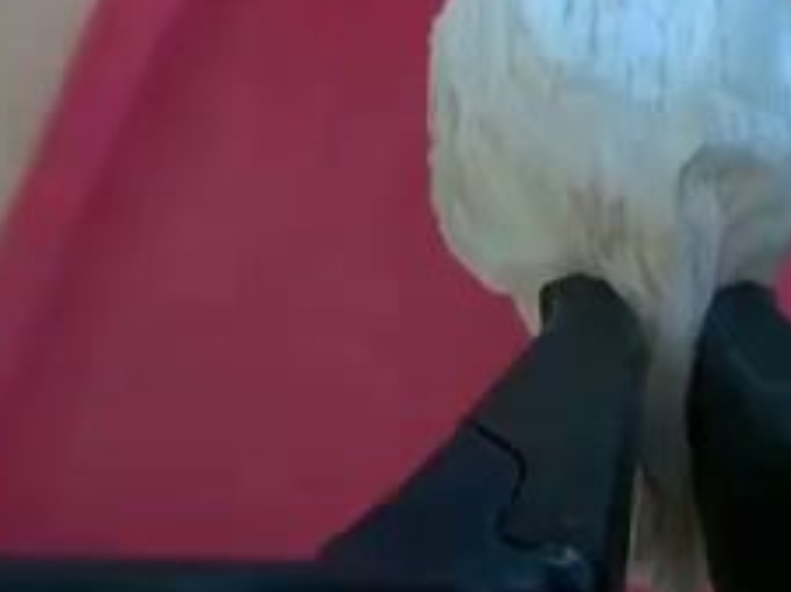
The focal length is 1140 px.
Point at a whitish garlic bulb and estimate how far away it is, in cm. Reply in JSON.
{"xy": [635, 99], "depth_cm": 10.4}
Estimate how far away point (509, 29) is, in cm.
11.1
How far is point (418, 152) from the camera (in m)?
0.241
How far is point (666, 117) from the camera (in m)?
0.103
